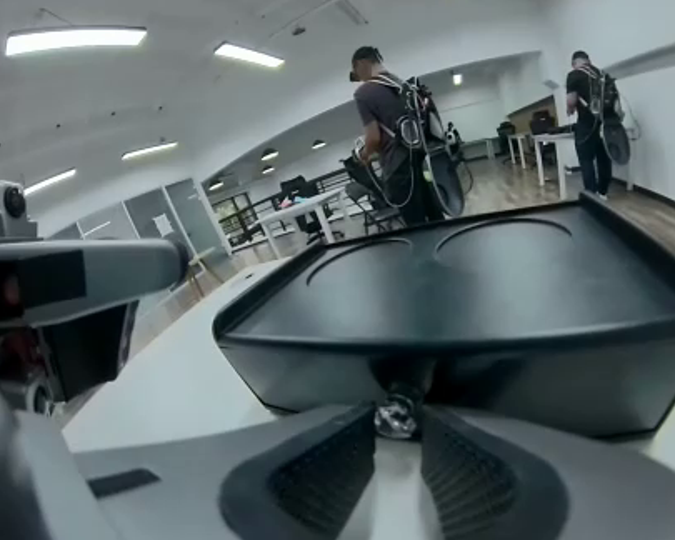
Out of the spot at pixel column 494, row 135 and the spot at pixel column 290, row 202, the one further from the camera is the spot at pixel column 494, row 135.
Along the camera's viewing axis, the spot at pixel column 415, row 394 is 0.11 m out.
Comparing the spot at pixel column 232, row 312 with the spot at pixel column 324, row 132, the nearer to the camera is the spot at pixel column 232, row 312.
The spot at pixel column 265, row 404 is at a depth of 0.18 m.
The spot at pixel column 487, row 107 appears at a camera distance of 4.26 m.
